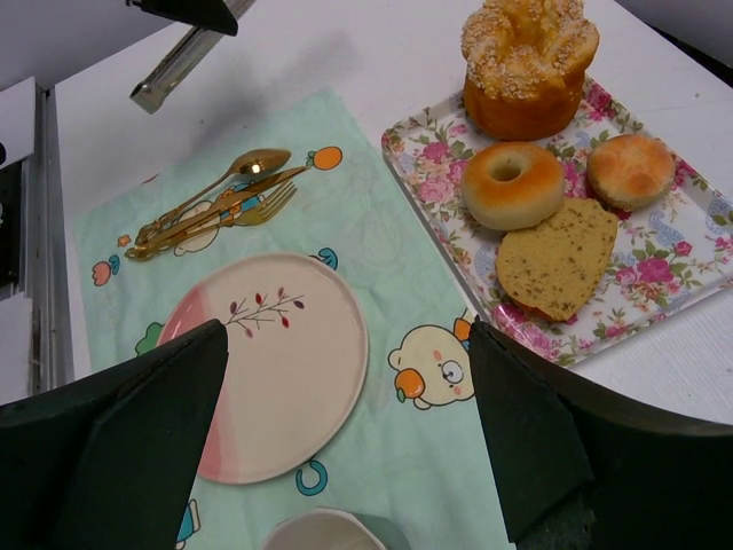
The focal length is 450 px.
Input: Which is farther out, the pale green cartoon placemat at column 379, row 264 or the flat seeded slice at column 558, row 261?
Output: It's the pale green cartoon placemat.
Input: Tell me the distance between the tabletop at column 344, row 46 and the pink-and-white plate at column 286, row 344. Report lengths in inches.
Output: 15.7 in
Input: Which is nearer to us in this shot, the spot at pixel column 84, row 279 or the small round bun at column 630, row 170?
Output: The closer one is the small round bun at column 630, row 170.
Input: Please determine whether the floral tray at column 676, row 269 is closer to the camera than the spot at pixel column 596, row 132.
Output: Yes
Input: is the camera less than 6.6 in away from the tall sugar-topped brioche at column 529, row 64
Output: No
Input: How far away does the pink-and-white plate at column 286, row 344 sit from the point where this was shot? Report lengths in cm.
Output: The depth is 40.3 cm.
